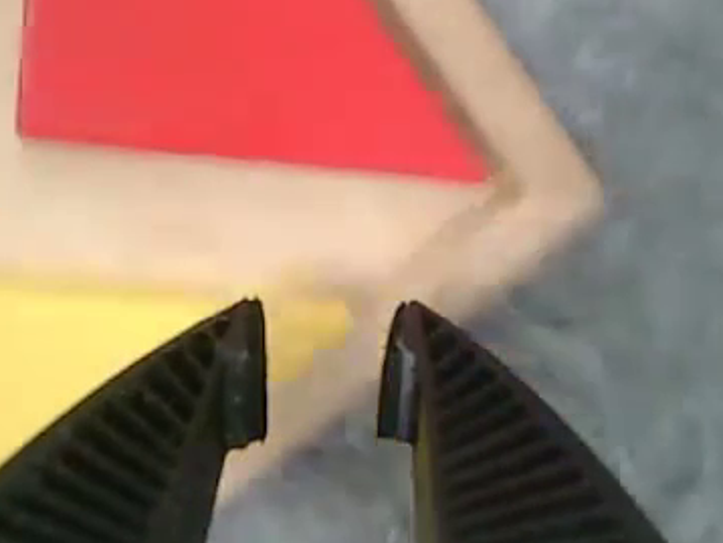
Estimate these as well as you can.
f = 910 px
> Estimate how far from the lens the red triangle @ (184, 7) is.
about 5.1 inches
> Is the spot at pixel (213, 118) less than 8 inches from the camera?
yes
> What distance is the spot at pixel (326, 144) from the camera at?
about 5.5 inches
> Which one is closer to the lens, the spot at pixel (37, 493) or the spot at pixel (427, 311), in this image?
the spot at pixel (37, 493)
